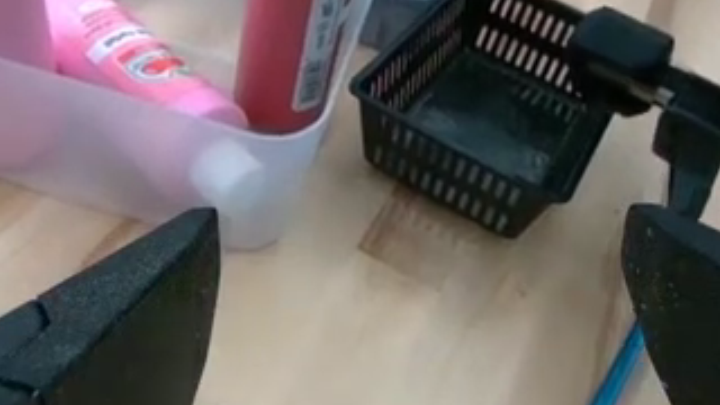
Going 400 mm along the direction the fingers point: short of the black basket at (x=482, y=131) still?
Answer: no
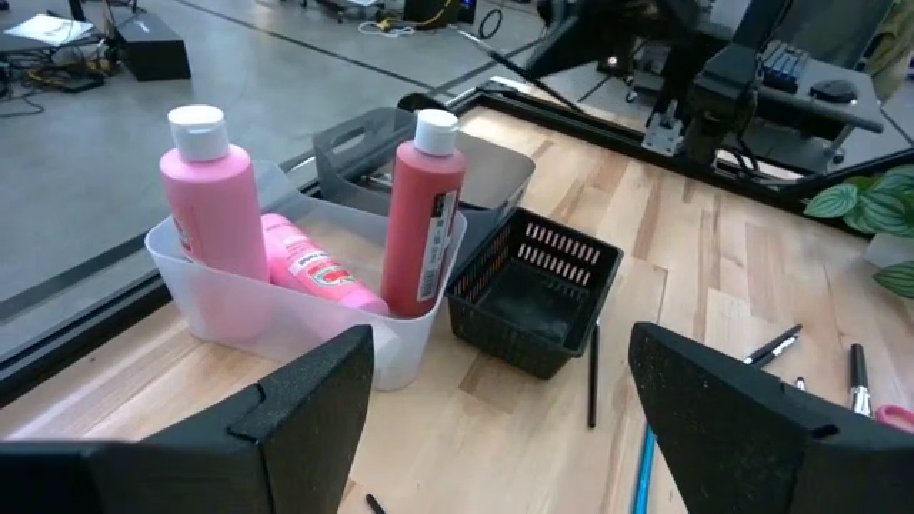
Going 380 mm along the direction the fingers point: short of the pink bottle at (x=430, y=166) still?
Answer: no
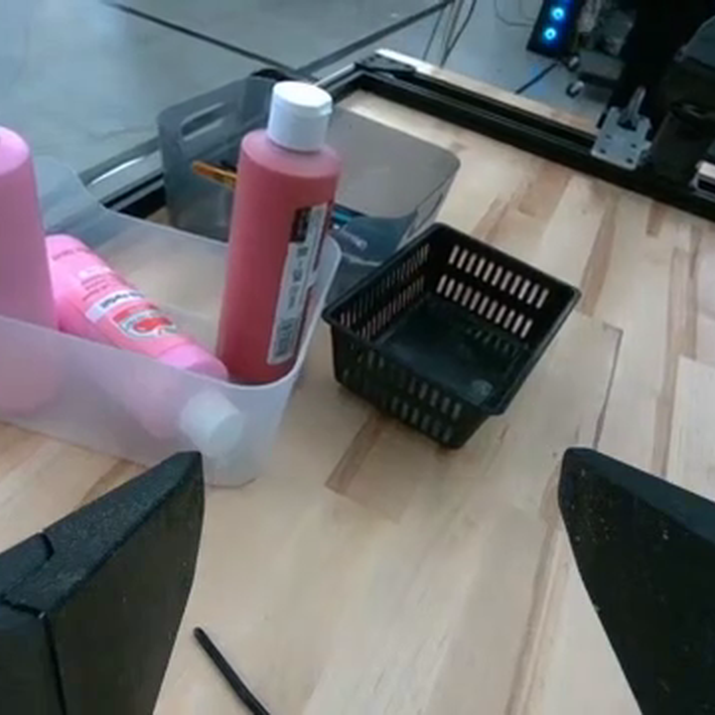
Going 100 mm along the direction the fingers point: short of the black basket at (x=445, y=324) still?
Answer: yes
